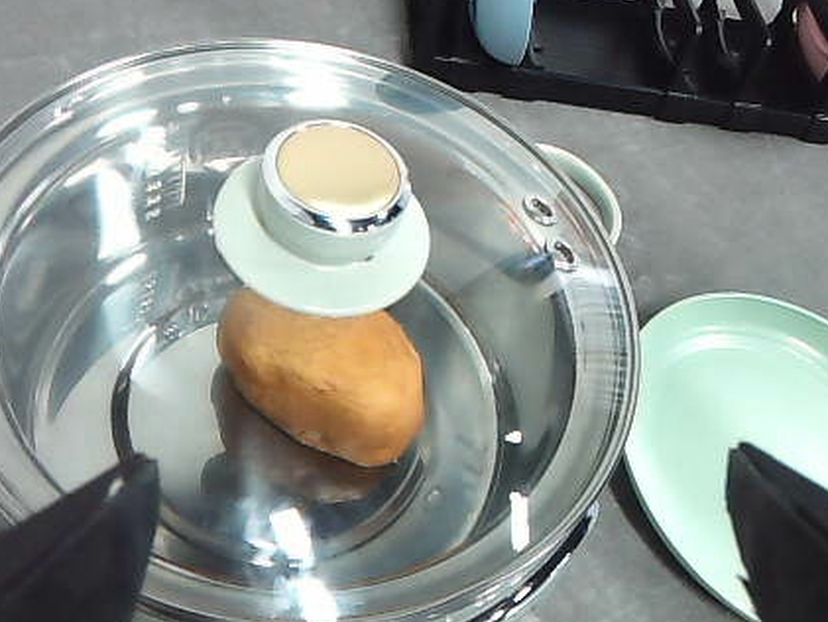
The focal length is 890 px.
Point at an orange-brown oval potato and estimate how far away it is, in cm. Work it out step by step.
Pixel: (337, 380)
Opposite edges: (225, 364), (421, 396)
Apparent span = √((421 − 225)² + (396 − 364)²) = 199 px
True span ≈ 8.0 cm
Depth = focal length × true span ÷ apparent span = 890 × 8.0 ÷ 199 = 35.8 cm
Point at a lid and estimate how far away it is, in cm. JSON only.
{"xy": [79, 278], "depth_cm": 35.4}
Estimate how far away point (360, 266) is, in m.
0.284
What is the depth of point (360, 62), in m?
0.390
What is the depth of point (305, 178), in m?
0.270
